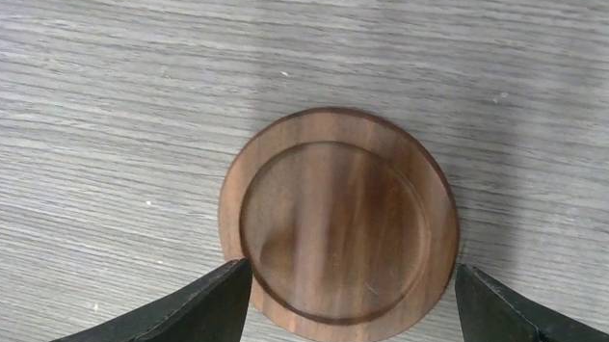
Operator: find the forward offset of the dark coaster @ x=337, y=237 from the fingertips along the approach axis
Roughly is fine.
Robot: 1 cm
